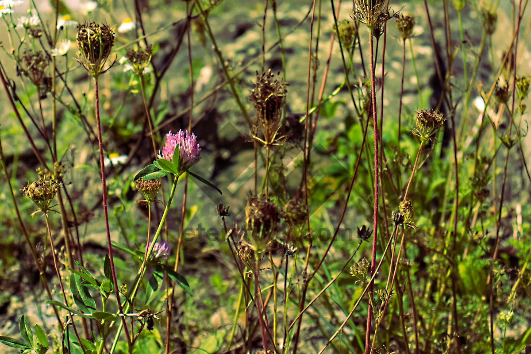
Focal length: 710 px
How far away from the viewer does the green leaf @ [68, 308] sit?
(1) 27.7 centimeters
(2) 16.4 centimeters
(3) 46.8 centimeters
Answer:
3
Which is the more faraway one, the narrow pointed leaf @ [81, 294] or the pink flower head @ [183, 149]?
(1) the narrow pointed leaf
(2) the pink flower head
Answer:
1
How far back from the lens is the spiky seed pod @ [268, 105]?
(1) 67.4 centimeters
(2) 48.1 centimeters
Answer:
2
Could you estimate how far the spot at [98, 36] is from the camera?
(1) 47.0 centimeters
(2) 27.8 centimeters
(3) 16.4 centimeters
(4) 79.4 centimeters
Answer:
1
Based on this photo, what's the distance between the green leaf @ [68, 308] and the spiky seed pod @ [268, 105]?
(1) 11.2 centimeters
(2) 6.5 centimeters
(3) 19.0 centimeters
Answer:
3
